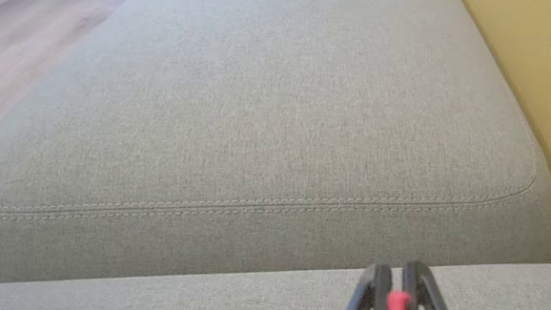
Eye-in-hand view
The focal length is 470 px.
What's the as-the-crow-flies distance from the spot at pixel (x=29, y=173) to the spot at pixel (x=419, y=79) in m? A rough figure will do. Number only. 0.36
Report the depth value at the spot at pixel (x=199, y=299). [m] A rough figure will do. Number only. 0.27
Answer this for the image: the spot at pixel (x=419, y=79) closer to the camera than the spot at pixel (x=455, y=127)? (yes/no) No
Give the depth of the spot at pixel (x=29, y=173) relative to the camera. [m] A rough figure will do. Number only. 0.44
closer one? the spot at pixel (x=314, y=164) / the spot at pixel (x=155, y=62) spot at pixel (x=314, y=164)
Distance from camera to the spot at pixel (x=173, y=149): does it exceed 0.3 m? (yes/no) Yes
